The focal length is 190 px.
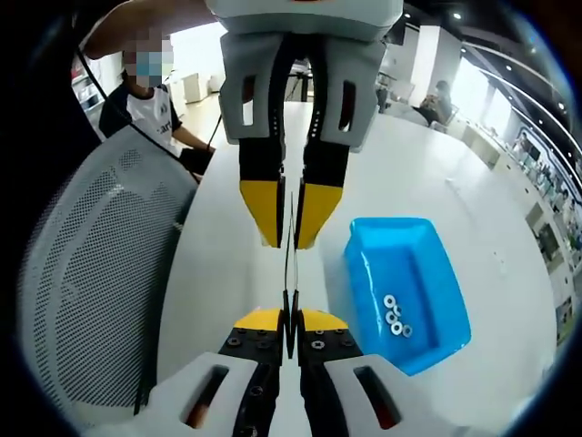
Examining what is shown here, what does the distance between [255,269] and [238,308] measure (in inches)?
1.92

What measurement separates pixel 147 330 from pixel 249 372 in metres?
0.215

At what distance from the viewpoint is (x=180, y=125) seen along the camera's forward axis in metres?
0.693

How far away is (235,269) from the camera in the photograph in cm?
20.9

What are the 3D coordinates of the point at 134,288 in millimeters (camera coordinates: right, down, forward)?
(-191, 79, 162)

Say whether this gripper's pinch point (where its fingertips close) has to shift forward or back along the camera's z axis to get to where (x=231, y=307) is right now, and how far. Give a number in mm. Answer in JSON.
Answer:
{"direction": "forward", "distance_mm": 54}

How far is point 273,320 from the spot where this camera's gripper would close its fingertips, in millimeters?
40

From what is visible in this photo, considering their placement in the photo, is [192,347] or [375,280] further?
[375,280]

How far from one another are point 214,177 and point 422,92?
3842 millimetres

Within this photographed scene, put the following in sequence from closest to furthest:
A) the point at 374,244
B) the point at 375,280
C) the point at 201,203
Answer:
the point at 375,280 → the point at 374,244 → the point at 201,203

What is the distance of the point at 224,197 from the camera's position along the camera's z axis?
11.09 inches

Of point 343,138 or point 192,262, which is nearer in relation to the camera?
point 343,138

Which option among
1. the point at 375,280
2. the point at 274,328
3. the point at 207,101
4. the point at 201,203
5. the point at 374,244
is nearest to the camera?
the point at 274,328

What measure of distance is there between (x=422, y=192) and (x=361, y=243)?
0.263m

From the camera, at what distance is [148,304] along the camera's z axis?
6.88 inches

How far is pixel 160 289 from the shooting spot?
0.659 ft

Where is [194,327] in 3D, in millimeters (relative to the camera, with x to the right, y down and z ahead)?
(-103, 109, 159)

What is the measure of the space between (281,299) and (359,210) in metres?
0.175

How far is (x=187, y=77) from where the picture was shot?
2.456 metres

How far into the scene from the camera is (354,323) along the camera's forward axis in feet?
0.573

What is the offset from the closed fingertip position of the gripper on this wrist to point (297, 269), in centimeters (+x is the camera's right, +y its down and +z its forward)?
(0.1, -0.9, 8.9)

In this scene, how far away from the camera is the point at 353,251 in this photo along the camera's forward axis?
0.198 metres

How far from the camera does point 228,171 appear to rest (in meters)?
0.324

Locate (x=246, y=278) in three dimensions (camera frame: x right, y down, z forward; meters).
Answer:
(-0.051, 0.061, 0.203)

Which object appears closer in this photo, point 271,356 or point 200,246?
point 271,356

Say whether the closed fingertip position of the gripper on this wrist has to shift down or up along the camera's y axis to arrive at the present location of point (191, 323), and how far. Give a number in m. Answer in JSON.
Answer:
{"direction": "down", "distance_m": 0.044}
